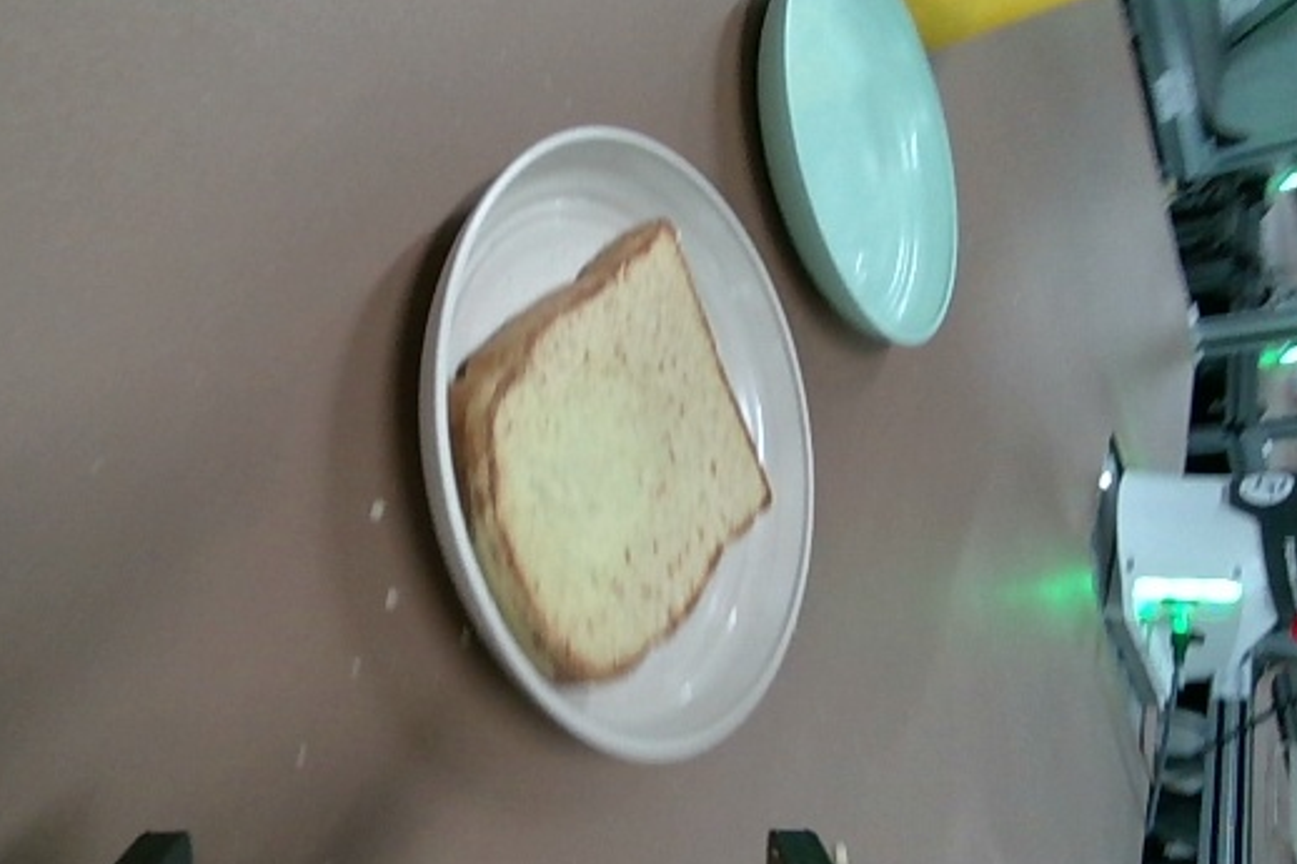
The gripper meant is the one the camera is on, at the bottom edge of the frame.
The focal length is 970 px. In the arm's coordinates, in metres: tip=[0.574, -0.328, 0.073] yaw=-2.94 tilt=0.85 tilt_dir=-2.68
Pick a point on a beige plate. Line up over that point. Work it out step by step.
Beige plate: at (564, 214)
Where the gripper would land: (230, 788)
Gap right in the picture ~ 0.111 m
Gap up in the picture ~ 0.165 m
Picture right, in the arm's axes = (cos(yaw), sin(yaw)) = (cos(-2.94), sin(-2.94)) = (-0.980, -0.200)
Picture up, in the arm's axes = (-sin(yaw), cos(yaw)) = (0.200, -0.980)
Move = gap right * picture right + gap up * picture up = 0.111 * (-0.980, -0.200) + 0.165 * (0.200, -0.980) = (-0.076, -0.184) m
New position = tip + move = (0.574, -0.328) + (-0.076, -0.184) = (0.498, -0.512) m
Length of the move = sqrt((-0.076)**2 + (-0.184)**2) = 0.199 m
Lined up before the move (within 0.02 m)? 0.199 >= 0.02, so no
